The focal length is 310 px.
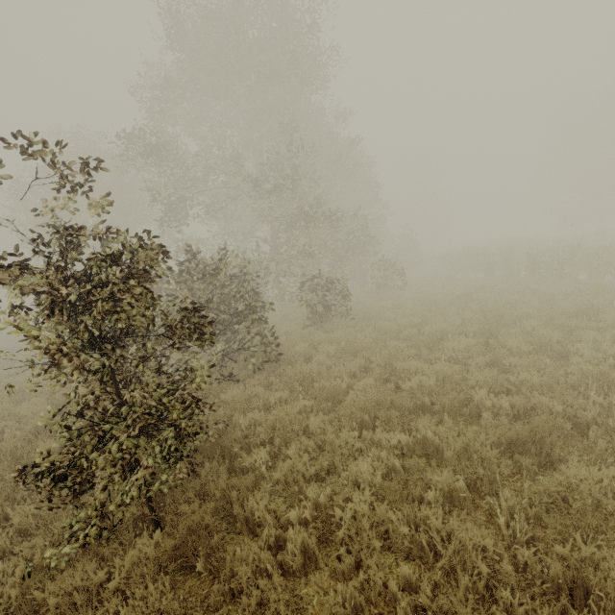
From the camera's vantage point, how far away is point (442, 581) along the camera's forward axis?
2611 millimetres

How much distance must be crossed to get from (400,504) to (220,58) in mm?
18434

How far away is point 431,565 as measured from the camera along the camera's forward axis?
10.00 feet

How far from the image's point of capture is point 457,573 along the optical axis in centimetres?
284

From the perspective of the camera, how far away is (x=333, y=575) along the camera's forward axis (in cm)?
314

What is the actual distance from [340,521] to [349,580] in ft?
1.68

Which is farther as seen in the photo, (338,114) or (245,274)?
(338,114)

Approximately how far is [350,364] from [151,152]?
13.2 meters

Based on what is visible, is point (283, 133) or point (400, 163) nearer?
point (283, 133)

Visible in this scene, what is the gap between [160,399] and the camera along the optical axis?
9.98 feet

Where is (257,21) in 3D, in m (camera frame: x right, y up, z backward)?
(-2.55, 14.48, -15.57)

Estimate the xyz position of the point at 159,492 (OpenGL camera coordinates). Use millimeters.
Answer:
(-1900, -2367, -3936)

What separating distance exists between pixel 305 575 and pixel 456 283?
1646cm

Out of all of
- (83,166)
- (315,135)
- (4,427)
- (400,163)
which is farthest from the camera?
(400,163)

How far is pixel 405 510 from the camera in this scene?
10.9ft

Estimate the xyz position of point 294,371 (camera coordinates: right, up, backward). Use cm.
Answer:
(-31, -154, -740)

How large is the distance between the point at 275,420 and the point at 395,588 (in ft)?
10.6

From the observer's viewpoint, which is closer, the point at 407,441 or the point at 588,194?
the point at 407,441

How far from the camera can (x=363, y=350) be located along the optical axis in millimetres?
8609

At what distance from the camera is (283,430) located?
17.3ft

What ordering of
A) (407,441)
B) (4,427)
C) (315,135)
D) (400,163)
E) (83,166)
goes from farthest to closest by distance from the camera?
(400,163)
(315,135)
(4,427)
(407,441)
(83,166)

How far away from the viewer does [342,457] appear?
4410 millimetres
